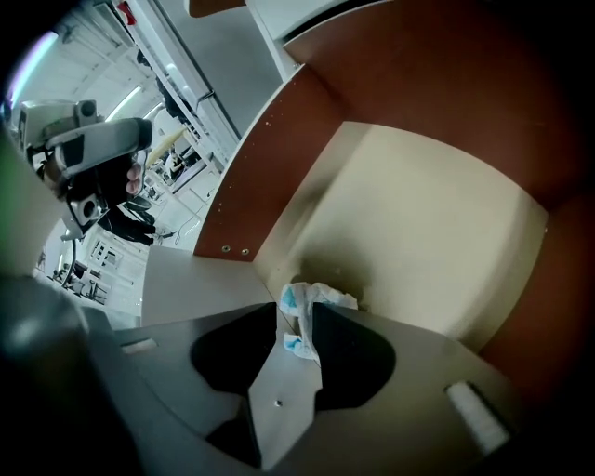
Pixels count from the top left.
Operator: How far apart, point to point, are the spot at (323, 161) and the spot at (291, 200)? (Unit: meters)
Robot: About 0.073 m.
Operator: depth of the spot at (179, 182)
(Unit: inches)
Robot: About 41.7 in.
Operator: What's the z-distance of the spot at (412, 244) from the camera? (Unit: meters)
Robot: About 0.106 m.
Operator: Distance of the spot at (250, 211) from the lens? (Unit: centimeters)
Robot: About 18.4 cm.
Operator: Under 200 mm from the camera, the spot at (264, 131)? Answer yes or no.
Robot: Yes.
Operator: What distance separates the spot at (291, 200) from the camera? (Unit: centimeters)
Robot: About 20.6 cm.
